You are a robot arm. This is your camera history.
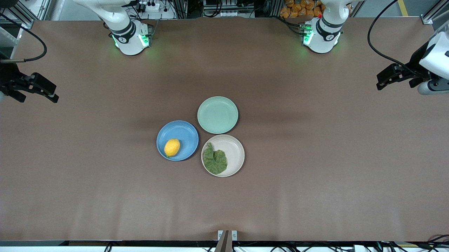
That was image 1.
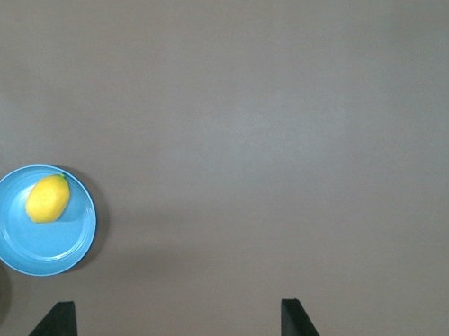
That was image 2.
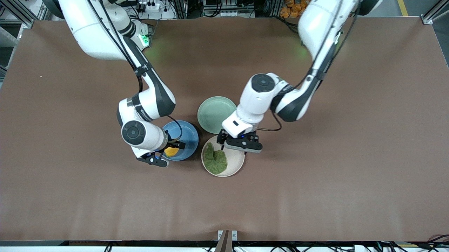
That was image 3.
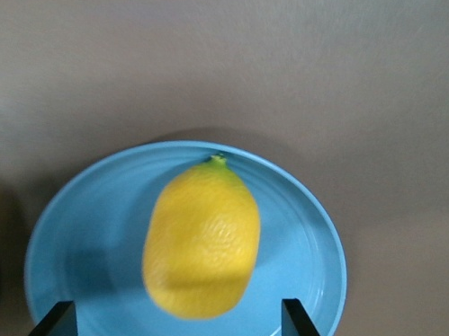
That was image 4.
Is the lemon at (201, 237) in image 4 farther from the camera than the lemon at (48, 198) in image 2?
Nope
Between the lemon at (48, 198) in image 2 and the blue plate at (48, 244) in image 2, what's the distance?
Approx. 10.5 cm
